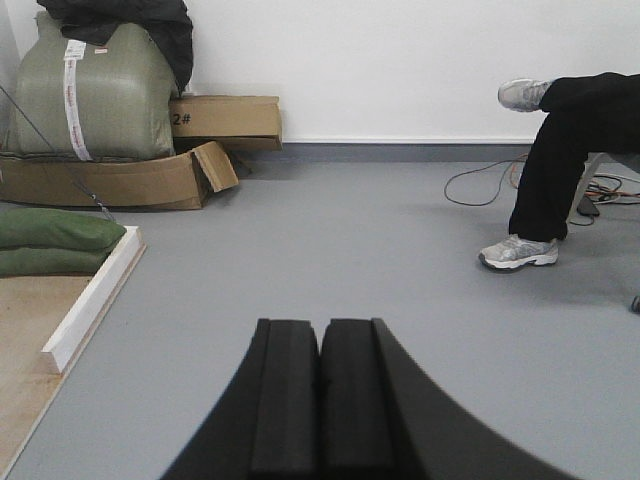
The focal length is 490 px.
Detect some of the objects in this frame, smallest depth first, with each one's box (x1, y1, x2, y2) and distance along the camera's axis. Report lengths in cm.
1. gray chair: [568, 152, 640, 313]; 148.0 cm
2. wooden board: [0, 227, 145, 480]; 149.0 cm
3. white sneaker: [498, 79, 553, 112]; 156.1 cm
4. green fabric bag: [0, 208, 126, 276]; 166.3 cm
5. white sneaker: [479, 234, 558, 271]; 168.7 cm
6. green fabric bag: [3, 11, 175, 160]; 195.7 cm
7. open cardboard box: [0, 142, 239, 209]; 208.7 cm
8. black power adapter: [577, 195, 600, 217]; 214.6 cm

